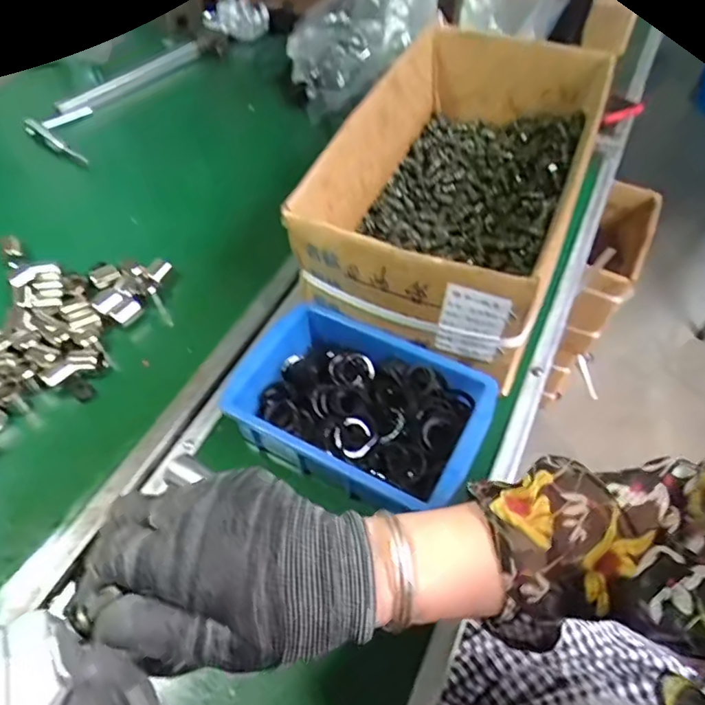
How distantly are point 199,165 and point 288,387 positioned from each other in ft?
1.386

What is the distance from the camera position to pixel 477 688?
453 millimetres

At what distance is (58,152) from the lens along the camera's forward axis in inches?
29.71

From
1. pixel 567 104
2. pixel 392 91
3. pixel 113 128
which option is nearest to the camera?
pixel 392 91

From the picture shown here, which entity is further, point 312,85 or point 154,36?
point 154,36

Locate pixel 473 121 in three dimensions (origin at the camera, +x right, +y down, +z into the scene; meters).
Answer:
(0.162, -0.309, 0.726)

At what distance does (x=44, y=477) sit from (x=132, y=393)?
0.346 ft

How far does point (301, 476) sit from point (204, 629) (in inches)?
9.72

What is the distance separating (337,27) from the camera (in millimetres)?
814

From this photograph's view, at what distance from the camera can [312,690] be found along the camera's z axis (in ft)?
1.234

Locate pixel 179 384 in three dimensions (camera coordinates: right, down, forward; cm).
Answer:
(-17.0, 3.1, 53.2)

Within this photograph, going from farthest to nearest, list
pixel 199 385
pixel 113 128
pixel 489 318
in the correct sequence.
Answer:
pixel 113 128, pixel 199 385, pixel 489 318

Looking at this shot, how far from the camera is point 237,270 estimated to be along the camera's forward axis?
0.600m

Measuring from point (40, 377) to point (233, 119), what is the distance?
1.651ft

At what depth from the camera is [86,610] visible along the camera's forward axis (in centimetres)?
23.6

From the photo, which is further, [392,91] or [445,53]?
[445,53]

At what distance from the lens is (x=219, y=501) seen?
256mm

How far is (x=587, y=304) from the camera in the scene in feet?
3.310

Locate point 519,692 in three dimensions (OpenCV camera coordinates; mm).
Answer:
(138, 281, 447)

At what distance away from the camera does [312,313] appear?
52.0cm

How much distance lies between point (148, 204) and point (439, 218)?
369 millimetres

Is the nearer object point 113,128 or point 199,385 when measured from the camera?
point 199,385

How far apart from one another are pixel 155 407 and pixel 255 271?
17.9cm
